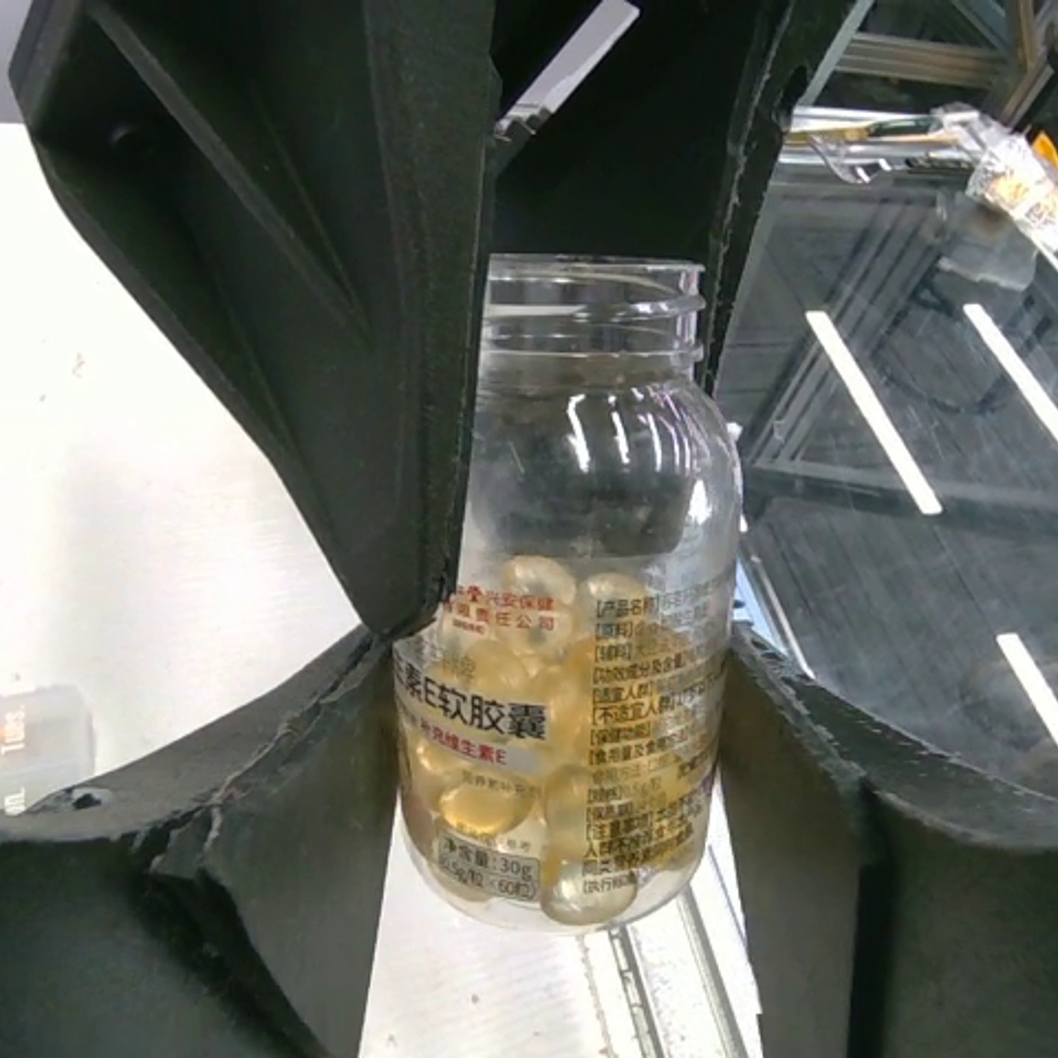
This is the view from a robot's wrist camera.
The bottle at (x=556, y=688) is at a depth of 110 mm.
The true length of the bottle at (x=556, y=688), not its pixel size, is 89 mm.
